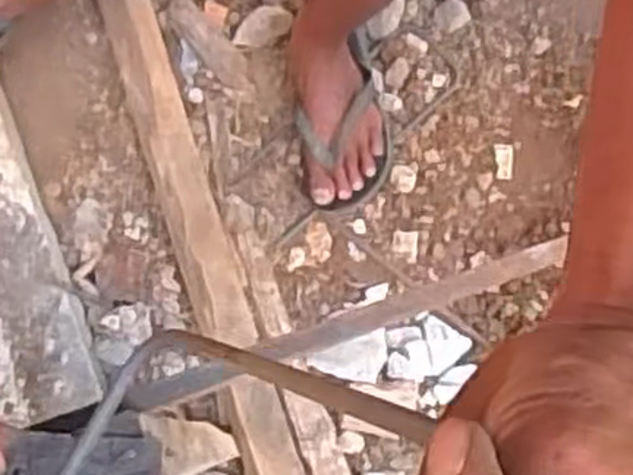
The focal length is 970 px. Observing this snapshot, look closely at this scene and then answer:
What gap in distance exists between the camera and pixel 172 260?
4.242ft

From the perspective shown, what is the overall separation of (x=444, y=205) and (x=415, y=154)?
0.079 m

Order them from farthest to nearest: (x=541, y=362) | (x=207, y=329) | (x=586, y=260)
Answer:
(x=207, y=329)
(x=586, y=260)
(x=541, y=362)

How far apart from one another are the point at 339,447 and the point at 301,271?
0.766ft

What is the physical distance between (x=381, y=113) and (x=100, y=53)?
1.337 feet

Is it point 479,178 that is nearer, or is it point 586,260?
point 586,260

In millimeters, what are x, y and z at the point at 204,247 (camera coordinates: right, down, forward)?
(-145, 12, 1252)

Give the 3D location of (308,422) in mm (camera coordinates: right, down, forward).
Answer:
(-10, 229, 1210)

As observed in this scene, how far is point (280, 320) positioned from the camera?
49.83 inches

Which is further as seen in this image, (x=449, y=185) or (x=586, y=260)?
(x=449, y=185)

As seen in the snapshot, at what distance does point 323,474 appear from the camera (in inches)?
47.19

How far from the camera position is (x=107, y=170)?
132.8 cm

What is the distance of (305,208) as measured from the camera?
1307 mm

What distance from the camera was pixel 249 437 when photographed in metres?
1.207

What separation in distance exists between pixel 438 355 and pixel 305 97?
0.372 metres

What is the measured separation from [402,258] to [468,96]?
0.236 metres

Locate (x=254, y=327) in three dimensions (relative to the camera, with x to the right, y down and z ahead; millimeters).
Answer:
(-80, 115, 1243)

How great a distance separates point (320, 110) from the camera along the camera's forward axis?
4.123ft

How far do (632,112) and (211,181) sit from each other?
100.9 cm

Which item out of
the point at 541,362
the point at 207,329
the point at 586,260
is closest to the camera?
the point at 541,362

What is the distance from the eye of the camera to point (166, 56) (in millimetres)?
1312

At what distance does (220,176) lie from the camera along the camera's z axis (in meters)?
1.287
